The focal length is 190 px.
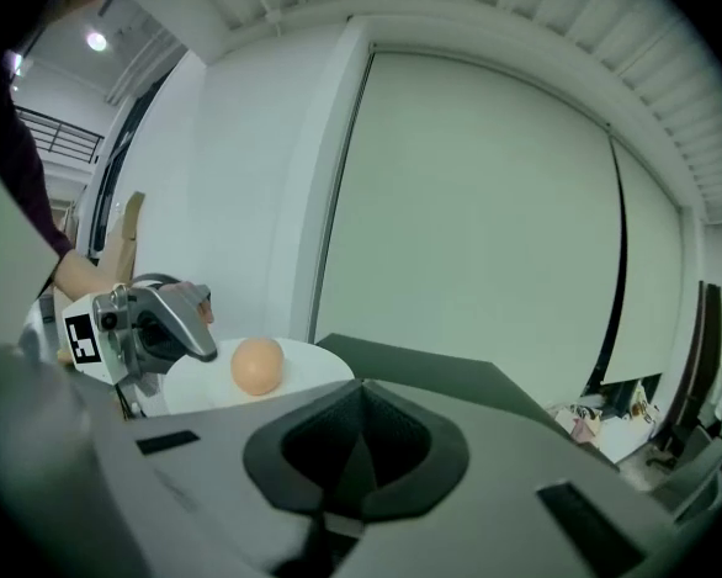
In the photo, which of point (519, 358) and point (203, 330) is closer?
point (203, 330)

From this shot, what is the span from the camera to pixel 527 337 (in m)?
0.682

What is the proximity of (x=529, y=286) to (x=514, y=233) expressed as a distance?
247 mm

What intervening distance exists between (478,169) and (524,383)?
104.1 cm

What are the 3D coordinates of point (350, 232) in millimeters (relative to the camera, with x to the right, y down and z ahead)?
(-43, -230, 735)

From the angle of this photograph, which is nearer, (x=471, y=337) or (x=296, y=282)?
(x=296, y=282)

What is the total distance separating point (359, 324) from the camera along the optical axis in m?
0.743

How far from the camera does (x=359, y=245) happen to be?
73.5 cm

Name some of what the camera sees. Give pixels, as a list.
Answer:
- egg [258, 367]
- plate [316, 365]

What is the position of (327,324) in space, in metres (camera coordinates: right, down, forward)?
(-0.140, 0.149, 0.759)

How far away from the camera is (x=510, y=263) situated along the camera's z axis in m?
0.672

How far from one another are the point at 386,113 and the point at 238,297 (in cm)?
103.6

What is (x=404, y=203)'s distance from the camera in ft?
2.311

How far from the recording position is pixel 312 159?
1.755 feet

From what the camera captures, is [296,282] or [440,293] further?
[440,293]

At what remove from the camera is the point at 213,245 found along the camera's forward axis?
650 mm

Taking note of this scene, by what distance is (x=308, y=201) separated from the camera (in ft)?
1.798

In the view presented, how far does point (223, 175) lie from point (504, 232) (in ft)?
4.091
